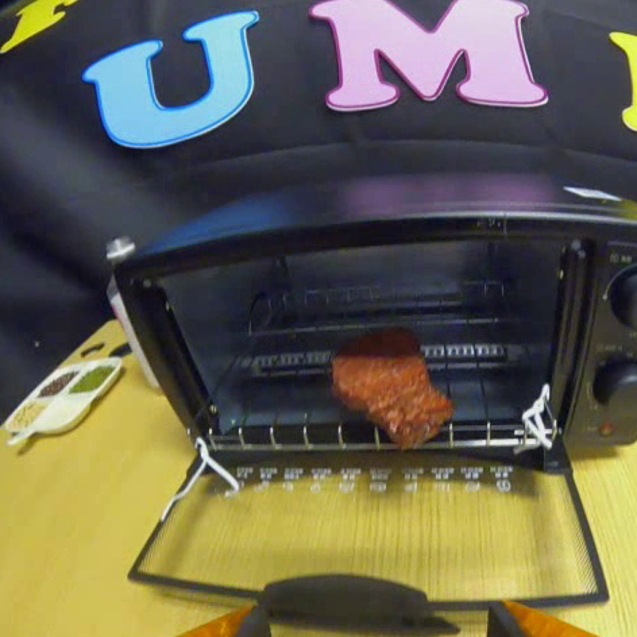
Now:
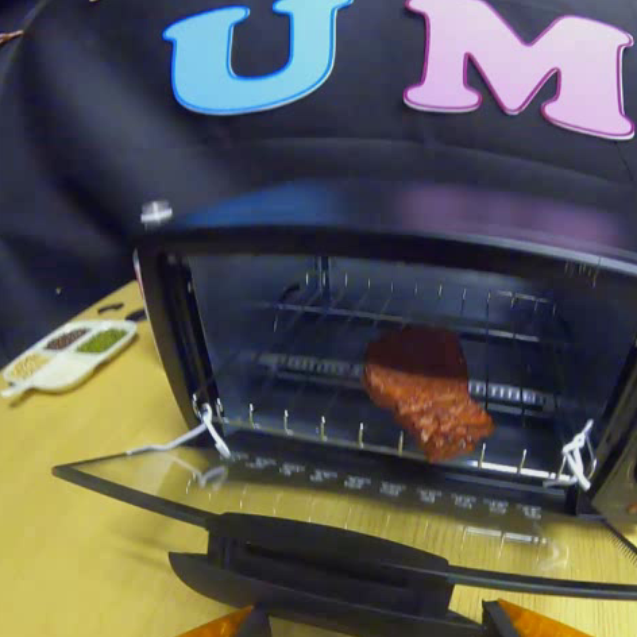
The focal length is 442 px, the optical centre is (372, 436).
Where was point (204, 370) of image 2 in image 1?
[195, 376]
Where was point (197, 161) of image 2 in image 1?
[145, 195]
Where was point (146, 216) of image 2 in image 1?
[111, 254]
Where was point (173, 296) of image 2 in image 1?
[154, 316]
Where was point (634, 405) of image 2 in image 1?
[575, 333]
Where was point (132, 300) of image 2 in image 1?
[113, 336]
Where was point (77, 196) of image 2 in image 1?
[37, 249]
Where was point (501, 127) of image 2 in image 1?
[423, 114]
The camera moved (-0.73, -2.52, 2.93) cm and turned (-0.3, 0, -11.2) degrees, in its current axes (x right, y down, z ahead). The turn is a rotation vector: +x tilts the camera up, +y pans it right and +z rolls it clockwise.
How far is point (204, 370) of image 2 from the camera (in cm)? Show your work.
In image 1: (195, 376)
Lens distortion: too large to triangulate
Depth by eye ≈ 26.1 cm
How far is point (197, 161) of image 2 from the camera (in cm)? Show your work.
In image 1: (145, 195)
Lens distortion: too large to triangulate
Depth by eye ≈ 54.4 cm
